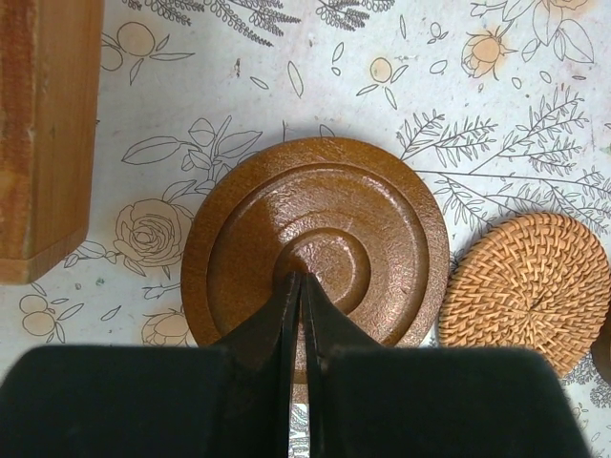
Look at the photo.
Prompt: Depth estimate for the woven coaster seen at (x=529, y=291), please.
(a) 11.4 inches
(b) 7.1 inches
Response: (b) 7.1 inches

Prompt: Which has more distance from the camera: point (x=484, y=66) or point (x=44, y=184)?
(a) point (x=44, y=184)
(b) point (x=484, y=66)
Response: (b) point (x=484, y=66)

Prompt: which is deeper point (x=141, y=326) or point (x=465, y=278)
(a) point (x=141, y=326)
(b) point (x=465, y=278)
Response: (b) point (x=465, y=278)

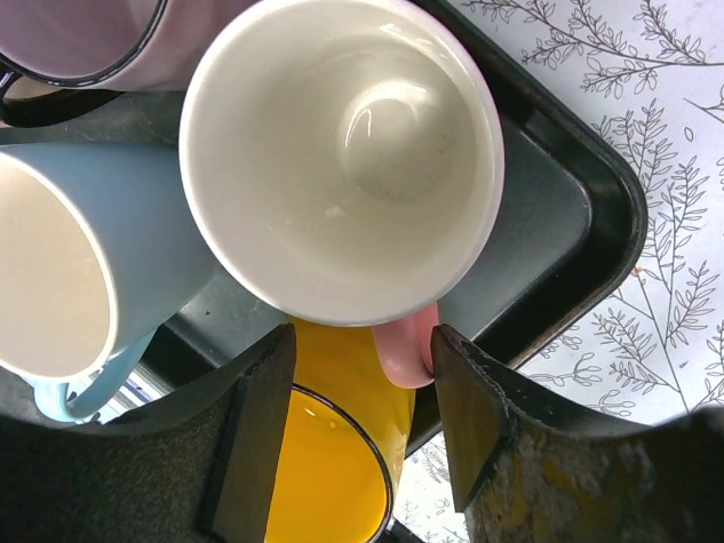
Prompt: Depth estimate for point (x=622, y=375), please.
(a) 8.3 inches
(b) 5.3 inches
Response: (a) 8.3 inches

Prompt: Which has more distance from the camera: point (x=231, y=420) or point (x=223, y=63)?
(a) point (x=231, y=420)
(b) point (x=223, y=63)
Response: (b) point (x=223, y=63)

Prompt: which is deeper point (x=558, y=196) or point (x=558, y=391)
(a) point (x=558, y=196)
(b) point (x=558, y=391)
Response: (b) point (x=558, y=391)

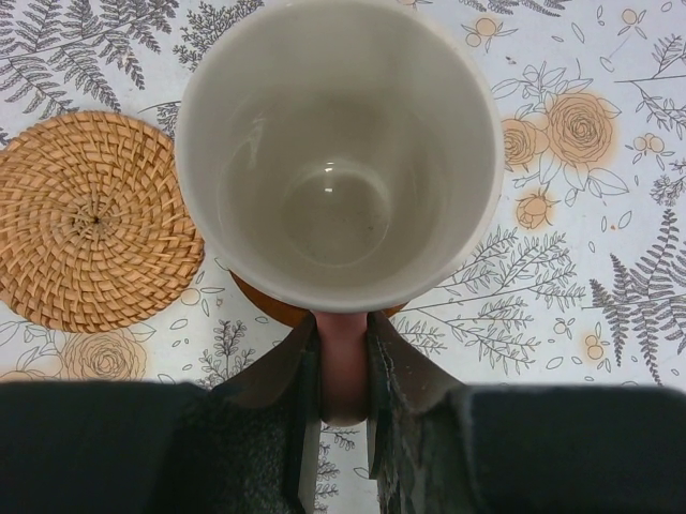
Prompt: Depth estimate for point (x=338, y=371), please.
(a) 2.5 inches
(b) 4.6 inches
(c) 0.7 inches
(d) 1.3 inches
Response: (b) 4.6 inches

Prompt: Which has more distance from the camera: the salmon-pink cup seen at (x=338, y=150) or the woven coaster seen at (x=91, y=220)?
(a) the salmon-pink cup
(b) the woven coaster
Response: (b) the woven coaster

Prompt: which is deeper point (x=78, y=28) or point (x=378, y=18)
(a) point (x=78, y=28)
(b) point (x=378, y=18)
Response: (a) point (x=78, y=28)

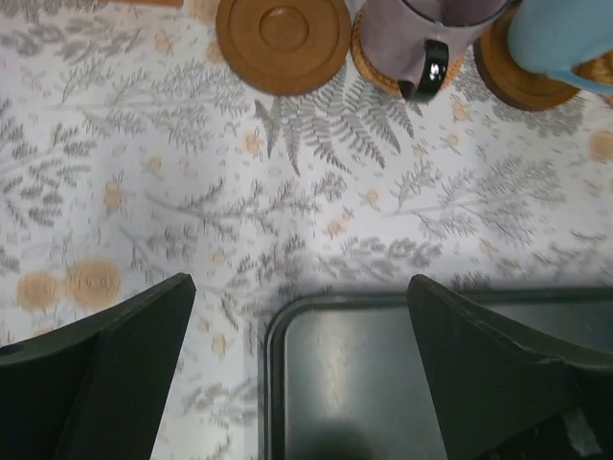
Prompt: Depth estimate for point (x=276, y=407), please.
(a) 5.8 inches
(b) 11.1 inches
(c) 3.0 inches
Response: (b) 11.1 inches

